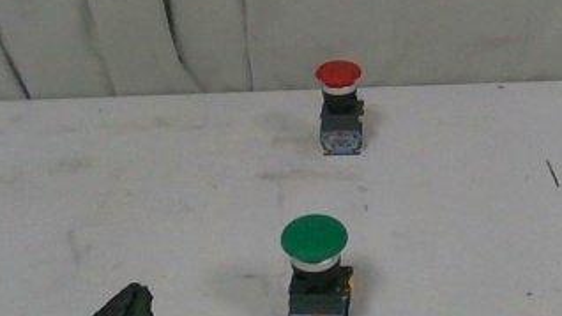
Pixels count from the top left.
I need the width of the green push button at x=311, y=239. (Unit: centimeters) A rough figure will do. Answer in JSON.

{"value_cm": 4}

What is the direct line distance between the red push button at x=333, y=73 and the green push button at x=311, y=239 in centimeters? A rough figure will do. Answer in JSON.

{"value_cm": 21}

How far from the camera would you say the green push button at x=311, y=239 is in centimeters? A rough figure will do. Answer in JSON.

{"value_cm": 40}

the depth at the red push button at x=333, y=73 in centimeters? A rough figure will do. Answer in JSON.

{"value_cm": 58}

